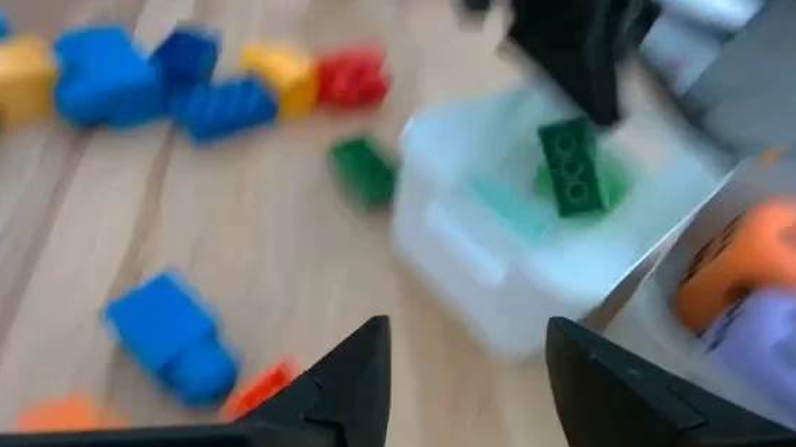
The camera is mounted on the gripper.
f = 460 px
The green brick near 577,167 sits 11.7 inches from the camera.
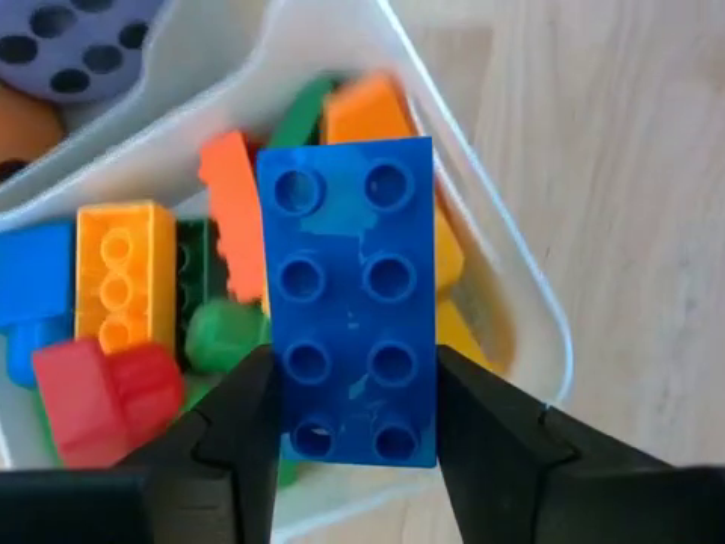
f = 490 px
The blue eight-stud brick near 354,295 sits 3.7 inches from the camera.
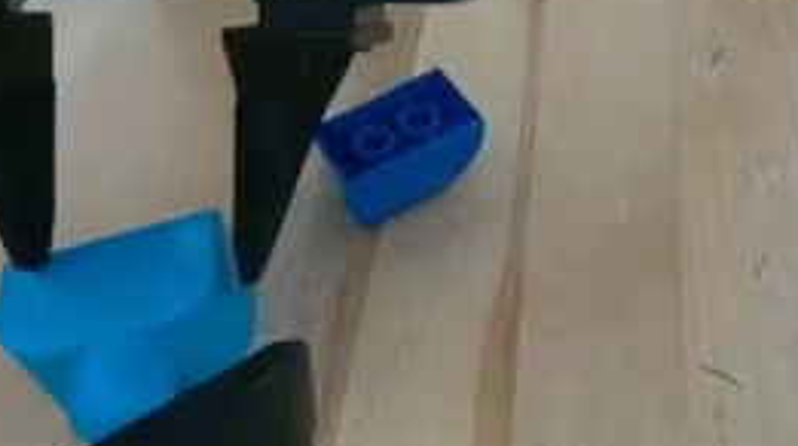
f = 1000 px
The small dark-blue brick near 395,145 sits 12.1 inches from the camera.
